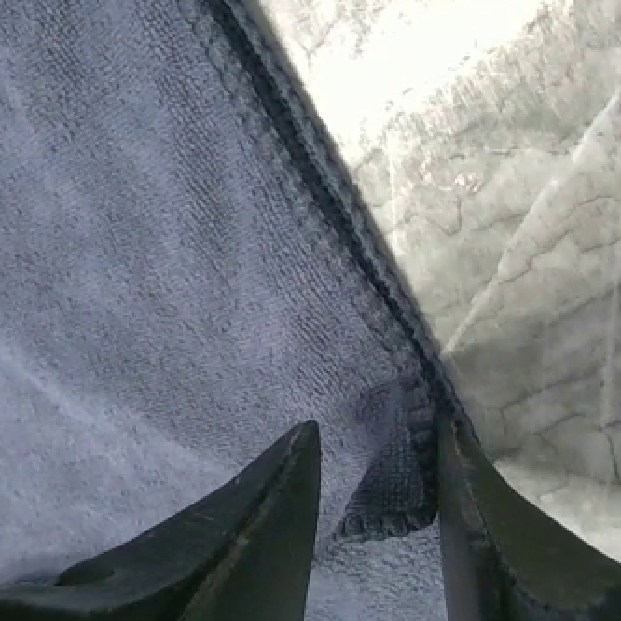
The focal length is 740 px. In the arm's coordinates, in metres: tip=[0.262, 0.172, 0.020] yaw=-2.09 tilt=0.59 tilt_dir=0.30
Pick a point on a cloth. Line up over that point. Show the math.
Cloth: pixel (92, 265)
Spot straight below the gripper: (399, 421)
Error right in the image ≈ -0.078 m
Error up in the image ≈ 0.025 m
Image right, in the arm's axes = (cos(yaw), sin(yaw)) = (cos(-2.09), sin(-2.09)) = (-0.496, -0.868)
Image up, in the arm's axes = (-sin(yaw), cos(yaw)) = (0.868, -0.496)
Move = error right · image right + error up · image up = -0.078 · (-0.496, -0.868) + 0.025 · (0.868, -0.496) = (0.060, 0.055) m
New position = tip + move = (0.262, 0.172) + (0.060, 0.055) = (0.322, 0.227) m
Distance to move = √(0.060² + 0.055²) = 0.081 m
Already lined up (within 0.02 m)? 0.081 ≥ 0.02, so no
